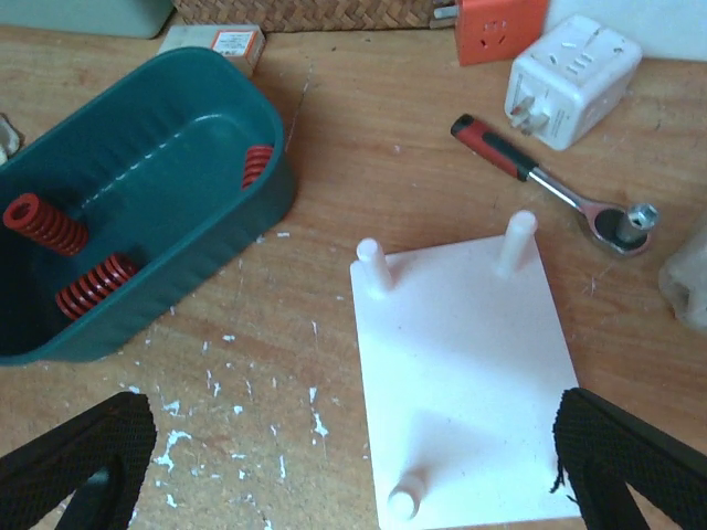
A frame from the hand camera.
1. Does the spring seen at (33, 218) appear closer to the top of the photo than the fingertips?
yep
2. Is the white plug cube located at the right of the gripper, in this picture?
yep
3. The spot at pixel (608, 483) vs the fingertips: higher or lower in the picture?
lower
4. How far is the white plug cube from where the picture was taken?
0.261 metres
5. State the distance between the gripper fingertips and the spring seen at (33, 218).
0.322 metres
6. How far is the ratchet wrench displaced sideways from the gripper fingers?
0.159 metres to the right
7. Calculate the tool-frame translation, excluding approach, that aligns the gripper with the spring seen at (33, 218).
0.236 metres to the left; 0.038 metres down
